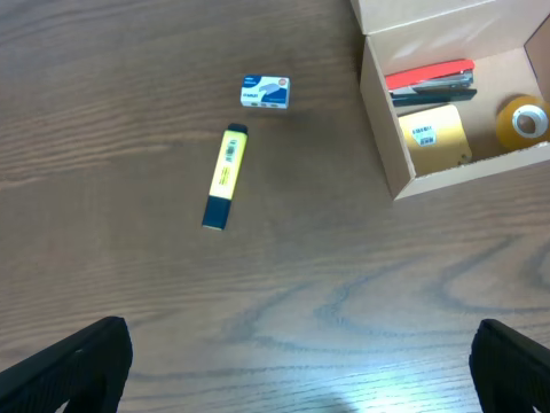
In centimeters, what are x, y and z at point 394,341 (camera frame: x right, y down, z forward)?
(12.0, 13.5, 36.6)

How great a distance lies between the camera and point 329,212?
0.397 metres

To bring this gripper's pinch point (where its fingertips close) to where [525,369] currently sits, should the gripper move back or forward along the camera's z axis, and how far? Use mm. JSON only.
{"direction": "back", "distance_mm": 24}

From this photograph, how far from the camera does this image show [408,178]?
303 millimetres

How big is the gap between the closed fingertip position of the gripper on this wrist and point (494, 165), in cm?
30.5

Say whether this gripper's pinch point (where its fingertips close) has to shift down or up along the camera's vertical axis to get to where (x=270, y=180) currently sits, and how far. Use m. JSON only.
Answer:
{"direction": "up", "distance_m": 0.062}

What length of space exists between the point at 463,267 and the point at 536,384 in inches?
13.07

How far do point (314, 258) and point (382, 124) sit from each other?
152 mm

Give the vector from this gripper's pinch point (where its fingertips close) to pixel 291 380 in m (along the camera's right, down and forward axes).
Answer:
(0.012, 0.142, 0.280)

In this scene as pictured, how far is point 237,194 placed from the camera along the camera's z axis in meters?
0.416

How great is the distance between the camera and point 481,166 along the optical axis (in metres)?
0.311

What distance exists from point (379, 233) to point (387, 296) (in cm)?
6.5

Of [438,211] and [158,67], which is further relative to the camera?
[158,67]

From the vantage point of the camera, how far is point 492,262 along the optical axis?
1.191 ft

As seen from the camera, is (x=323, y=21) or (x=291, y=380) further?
(x=323, y=21)

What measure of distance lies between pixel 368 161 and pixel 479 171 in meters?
0.112

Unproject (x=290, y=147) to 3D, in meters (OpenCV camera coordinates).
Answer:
(0.018, -0.066, 0.415)

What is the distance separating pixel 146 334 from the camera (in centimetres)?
40.6

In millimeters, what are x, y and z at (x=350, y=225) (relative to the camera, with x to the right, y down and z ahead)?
(80, 20, 391)

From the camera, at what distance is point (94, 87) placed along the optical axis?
1.529 ft

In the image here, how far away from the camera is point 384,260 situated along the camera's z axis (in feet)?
1.247

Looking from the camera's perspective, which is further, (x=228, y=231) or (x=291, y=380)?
(x=228, y=231)

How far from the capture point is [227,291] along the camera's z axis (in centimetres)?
40.0

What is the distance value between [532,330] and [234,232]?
1.038ft

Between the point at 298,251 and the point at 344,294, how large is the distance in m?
0.065
